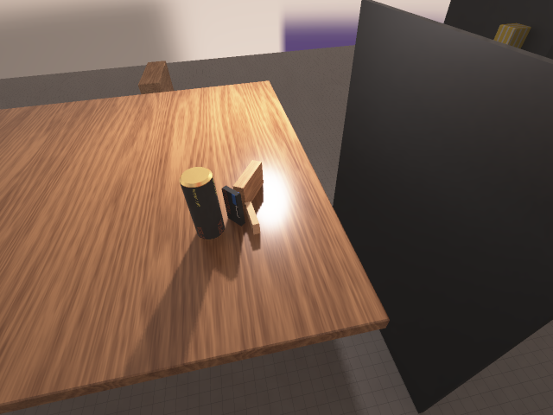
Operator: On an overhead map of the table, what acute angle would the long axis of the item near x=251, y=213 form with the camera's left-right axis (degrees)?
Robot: 72°
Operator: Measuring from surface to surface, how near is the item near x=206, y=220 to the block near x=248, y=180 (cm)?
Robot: 5.0 centimeters
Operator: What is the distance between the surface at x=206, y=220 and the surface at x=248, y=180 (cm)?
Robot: 12.4 centimeters
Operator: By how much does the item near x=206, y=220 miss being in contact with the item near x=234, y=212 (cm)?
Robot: 1.7 centimeters
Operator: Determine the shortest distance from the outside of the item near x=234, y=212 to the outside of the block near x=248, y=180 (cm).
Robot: 2.3 centimeters
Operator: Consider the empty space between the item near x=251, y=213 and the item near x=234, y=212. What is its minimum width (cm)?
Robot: 0.8 centimeters
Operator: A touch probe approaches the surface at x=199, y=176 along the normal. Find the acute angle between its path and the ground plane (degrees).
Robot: 89°
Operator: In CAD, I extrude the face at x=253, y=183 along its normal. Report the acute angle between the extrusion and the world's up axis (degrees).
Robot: 90°
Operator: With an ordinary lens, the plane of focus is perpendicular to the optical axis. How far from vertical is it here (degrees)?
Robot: 43°
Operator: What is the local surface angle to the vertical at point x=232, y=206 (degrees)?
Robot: 0°
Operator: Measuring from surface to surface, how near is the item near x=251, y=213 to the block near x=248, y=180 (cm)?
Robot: 0.6 centimeters
